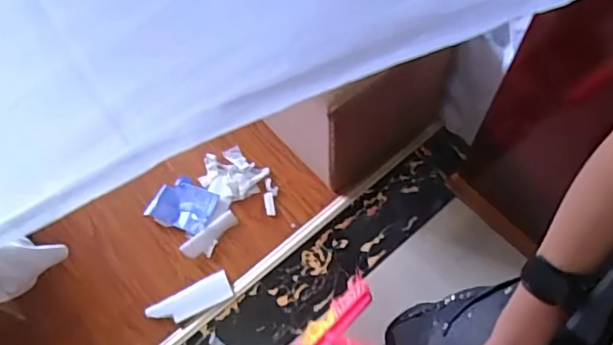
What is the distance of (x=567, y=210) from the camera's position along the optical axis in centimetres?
49.5

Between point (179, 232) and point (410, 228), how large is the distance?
2.198 feet

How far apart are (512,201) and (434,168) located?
253mm

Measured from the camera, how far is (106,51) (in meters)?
0.51

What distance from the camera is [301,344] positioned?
4.204 feet

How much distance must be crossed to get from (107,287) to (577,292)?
4.313 feet

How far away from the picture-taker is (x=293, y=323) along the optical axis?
143.8 cm

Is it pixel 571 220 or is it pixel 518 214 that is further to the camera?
pixel 518 214

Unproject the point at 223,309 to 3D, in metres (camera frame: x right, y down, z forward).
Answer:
(-0.226, 0.374, 1.466)

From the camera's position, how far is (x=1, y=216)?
58.2 cm

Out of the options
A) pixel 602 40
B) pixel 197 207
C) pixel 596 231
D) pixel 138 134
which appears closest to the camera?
pixel 596 231

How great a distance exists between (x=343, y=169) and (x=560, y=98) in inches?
24.59

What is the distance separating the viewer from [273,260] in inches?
60.28

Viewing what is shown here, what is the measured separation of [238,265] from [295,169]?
0.34 meters

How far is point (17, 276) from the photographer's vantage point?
3.875ft

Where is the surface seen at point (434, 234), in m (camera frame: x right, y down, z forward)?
(0.353, 0.172, 1.489)

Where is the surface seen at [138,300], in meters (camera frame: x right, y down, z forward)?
(-0.475, 0.362, 1.517)

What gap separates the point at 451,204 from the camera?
1.55m

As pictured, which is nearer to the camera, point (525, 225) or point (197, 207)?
point (525, 225)

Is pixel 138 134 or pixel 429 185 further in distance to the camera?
pixel 429 185

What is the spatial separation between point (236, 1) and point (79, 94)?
18.6 centimetres

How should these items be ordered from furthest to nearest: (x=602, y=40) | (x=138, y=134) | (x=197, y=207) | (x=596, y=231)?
(x=197, y=207)
(x=602, y=40)
(x=138, y=134)
(x=596, y=231)

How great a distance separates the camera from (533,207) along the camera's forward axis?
4.817ft
